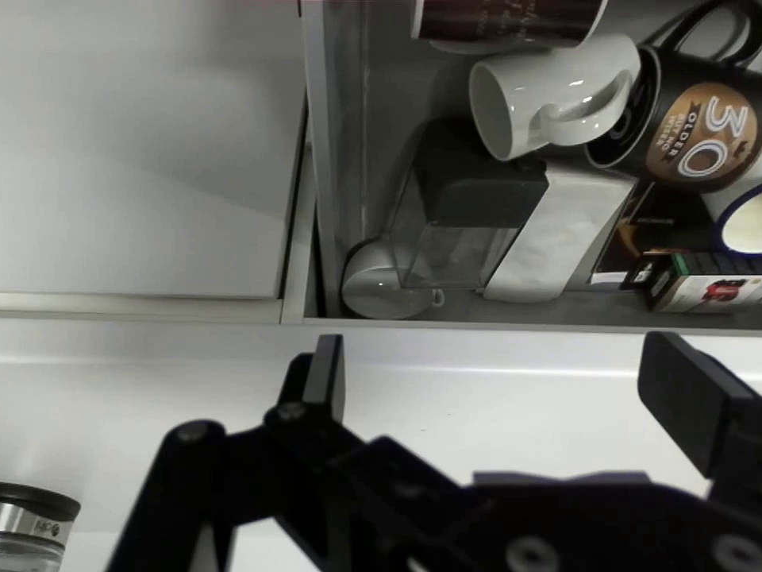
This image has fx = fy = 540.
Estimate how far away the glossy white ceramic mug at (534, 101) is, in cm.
36.1
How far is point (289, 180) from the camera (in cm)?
50.7
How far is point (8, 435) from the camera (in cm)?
52.2
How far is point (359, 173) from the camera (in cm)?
50.1
